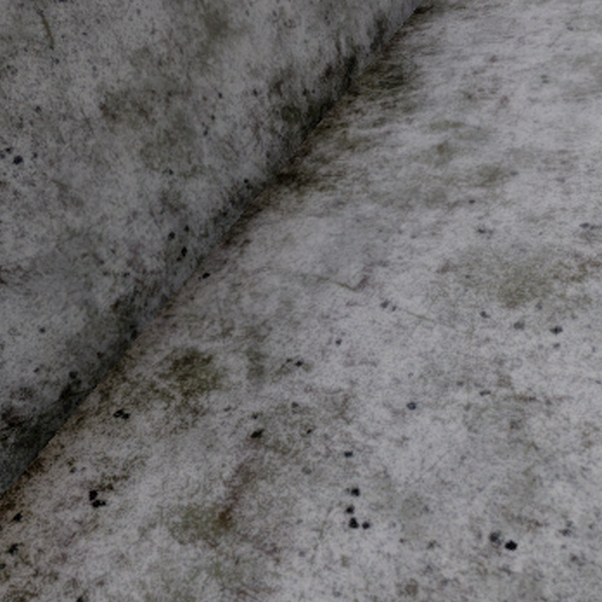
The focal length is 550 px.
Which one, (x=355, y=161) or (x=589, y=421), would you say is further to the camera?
(x=355, y=161)

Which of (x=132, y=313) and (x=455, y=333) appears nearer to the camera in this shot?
(x=455, y=333)

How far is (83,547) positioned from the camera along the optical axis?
1.32 metres

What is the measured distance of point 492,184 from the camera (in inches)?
65.6

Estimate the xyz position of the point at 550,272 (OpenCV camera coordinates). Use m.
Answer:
(0.65, -0.07, 1.34)

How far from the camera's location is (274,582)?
3.60ft

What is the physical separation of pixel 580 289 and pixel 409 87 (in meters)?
1.37

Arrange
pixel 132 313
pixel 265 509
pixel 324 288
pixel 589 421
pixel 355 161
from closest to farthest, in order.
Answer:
1. pixel 589 421
2. pixel 265 509
3. pixel 324 288
4. pixel 132 313
5. pixel 355 161

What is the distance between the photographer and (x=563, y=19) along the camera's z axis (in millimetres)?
2259

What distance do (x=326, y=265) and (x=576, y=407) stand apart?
33.2 inches

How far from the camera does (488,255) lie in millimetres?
1466

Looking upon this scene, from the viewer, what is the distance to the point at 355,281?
1.59m

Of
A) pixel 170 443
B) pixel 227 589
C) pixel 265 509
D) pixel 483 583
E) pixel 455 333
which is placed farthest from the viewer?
pixel 170 443

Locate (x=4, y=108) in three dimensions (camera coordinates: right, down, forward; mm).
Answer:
(-650, -438, 1373)

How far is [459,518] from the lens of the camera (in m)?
1.03

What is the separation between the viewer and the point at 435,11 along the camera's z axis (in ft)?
9.10

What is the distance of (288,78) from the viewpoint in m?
2.13

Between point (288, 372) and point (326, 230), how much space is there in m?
0.55

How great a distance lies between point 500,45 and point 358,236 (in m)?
1.27

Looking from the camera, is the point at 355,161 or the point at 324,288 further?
the point at 355,161

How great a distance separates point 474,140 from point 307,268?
766mm

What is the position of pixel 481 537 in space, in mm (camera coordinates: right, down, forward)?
(339, 436, 993)

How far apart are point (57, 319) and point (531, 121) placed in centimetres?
159
